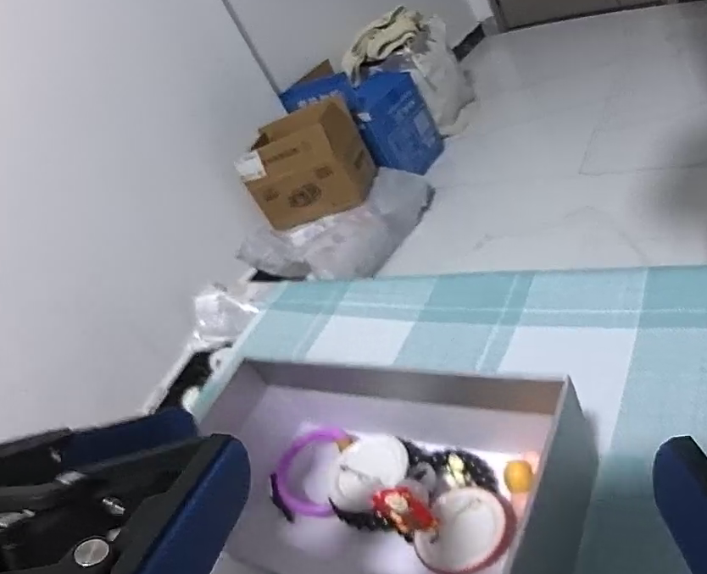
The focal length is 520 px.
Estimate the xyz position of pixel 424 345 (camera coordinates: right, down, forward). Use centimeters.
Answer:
(4.2, 3.5, 30.9)

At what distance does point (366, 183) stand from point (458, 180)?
0.27 meters

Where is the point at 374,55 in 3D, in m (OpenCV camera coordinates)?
(0.038, -0.638, 1.349)

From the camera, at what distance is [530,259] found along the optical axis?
96.3 cm

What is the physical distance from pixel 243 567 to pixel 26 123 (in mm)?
999

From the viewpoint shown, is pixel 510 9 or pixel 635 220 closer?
pixel 635 220

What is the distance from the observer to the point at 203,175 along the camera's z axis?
121.1 cm

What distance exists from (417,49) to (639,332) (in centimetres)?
134.4

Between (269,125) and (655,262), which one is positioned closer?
(655,262)

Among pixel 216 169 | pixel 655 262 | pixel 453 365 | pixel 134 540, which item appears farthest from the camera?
pixel 216 169

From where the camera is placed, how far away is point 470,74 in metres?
1.93

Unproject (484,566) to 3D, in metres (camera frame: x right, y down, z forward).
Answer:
(0.047, 0.111, 0.181)

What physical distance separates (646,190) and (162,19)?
3.832 ft

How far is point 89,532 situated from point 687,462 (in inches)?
5.33

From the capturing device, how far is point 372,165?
126.0 cm

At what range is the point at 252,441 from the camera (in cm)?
27.8

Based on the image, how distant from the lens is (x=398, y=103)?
1331 mm

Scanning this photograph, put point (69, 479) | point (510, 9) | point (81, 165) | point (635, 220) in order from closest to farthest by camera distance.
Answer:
point (69, 479), point (635, 220), point (81, 165), point (510, 9)

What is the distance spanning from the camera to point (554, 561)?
0.15 meters

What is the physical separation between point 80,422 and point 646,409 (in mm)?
1083

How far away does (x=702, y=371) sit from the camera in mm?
196

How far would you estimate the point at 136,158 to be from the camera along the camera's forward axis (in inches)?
42.48

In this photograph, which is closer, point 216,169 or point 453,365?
point 453,365
